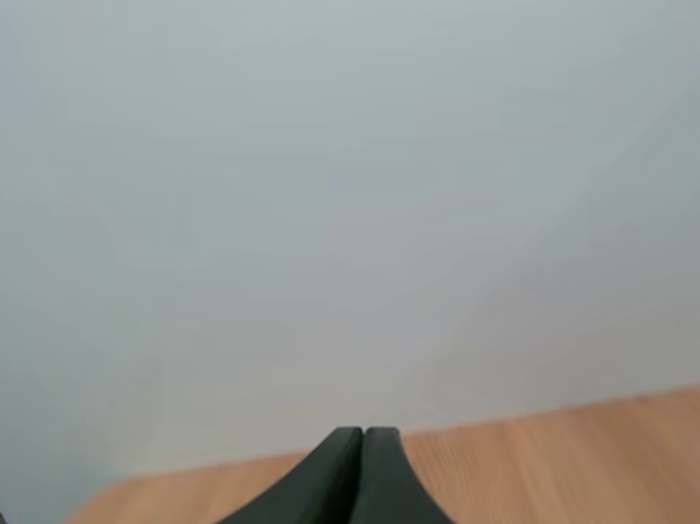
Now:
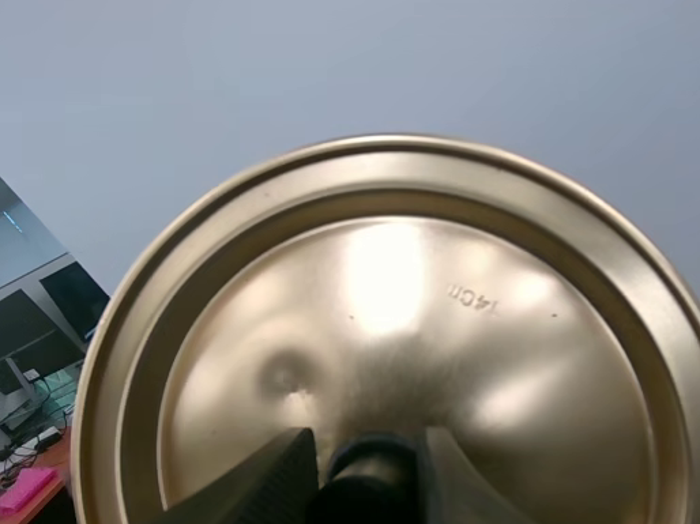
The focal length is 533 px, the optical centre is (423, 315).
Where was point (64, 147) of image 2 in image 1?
out of view
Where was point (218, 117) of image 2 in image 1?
out of view
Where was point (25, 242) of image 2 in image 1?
out of view
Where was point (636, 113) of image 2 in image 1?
out of view
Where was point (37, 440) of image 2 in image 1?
out of view
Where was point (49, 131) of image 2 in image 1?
out of view
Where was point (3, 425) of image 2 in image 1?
out of view
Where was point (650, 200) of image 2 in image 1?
out of view
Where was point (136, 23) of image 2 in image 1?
out of view
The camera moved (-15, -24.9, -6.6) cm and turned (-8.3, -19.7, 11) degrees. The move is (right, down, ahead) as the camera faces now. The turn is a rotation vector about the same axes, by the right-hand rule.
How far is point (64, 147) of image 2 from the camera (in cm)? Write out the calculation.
In image 1: out of view, so can't triangulate
Depth by eye ≈ 44.3 cm
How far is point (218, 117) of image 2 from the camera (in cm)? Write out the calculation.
In image 1: out of view, so can't triangulate
Depth by eye ≈ 40.7 cm
